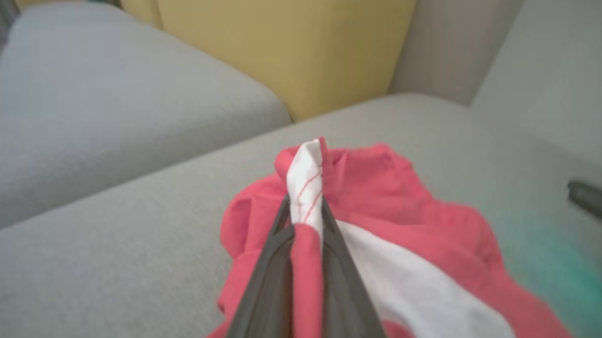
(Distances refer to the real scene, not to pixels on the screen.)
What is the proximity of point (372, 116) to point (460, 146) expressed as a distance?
0.153 meters

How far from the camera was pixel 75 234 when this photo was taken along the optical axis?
191 millimetres

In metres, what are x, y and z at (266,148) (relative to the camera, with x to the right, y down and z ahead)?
(-0.046, -0.027, 0.316)

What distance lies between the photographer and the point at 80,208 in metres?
0.215

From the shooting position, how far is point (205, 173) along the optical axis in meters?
0.266

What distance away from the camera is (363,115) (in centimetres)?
44.0

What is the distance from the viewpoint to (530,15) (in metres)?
0.578

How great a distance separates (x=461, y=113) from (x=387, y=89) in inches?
10.14

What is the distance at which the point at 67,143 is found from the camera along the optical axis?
33.6 cm

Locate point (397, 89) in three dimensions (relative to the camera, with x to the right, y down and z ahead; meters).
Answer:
(0.285, -0.236, 0.696)

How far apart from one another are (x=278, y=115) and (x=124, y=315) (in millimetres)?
480

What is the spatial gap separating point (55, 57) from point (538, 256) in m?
1.011

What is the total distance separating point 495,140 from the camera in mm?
397

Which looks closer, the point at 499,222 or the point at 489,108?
the point at 499,222

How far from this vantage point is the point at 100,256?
174 mm

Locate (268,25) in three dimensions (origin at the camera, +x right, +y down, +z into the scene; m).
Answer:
(-0.077, -0.342, 0.561)

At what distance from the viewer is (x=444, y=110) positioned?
0.491 metres

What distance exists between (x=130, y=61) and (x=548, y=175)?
2.827 feet

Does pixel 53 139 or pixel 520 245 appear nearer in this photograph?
pixel 520 245

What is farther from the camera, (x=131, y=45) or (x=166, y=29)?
(x=166, y=29)

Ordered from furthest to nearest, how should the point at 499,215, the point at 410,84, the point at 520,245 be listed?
1. the point at 410,84
2. the point at 499,215
3. the point at 520,245

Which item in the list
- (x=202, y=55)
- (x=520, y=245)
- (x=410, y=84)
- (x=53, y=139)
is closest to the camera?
(x=520, y=245)

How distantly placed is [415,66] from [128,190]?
2.300ft
